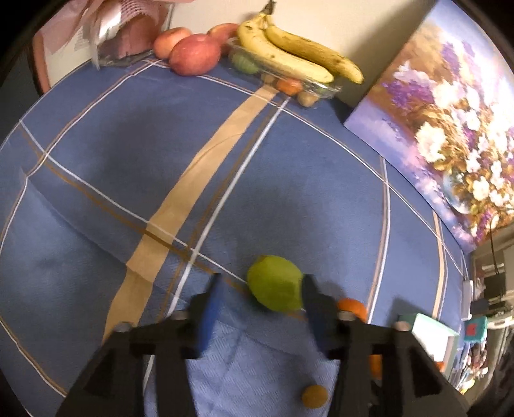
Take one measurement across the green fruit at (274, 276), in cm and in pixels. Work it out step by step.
Real size ~ 4.0 cm
Opposite edges: (274, 310), (275, 255)
Size in the image = sqrt((275 - 274)**2 + (310 - 255)**2) = 55 px
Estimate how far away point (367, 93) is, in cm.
22.2
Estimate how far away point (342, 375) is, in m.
0.048
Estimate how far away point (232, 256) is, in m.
0.155
